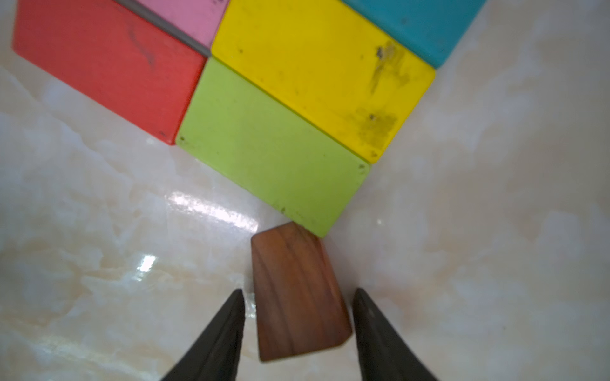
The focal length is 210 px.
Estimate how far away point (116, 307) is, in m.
0.11
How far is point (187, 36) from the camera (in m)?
0.06
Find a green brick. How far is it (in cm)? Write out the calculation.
Position in the image: (240, 131)
Opposite edges: (192, 99), (346, 204)
Span in pixels = √((346 − 192)² + (204 − 99)²) = 186 px
Actual span ≈ 6.0 cm
Distance = focal length × actual span ÷ span in pixels = 210 × 6.0 ÷ 186 = 6.8 cm
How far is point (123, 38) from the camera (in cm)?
6.6
